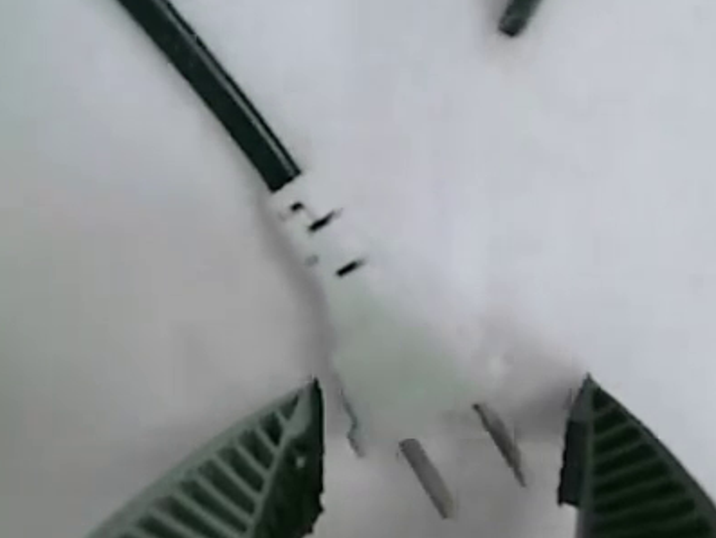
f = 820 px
Q: Work out how far the white two-prong plug at (397, 347) is from the camera's viewpoint. (Unit: cm) Digits only.
A: 13.4
Q: How far do you reckon the white two-prong plug at (397, 347) is from the point at (626, 399) (cm)? Digits only.
A: 3.9
Q: Depth estimate for the point at (572, 347), please. (Unit: cm) Digits only.
A: 13.3
Q: Hey, which is nearer the camera, the point at (47, 416) or the point at (67, 74)?
A: point at (67, 74)
Q: Depth estimate for the point at (320, 123), please. (Unit: cm) Digits only.
A: 12.1
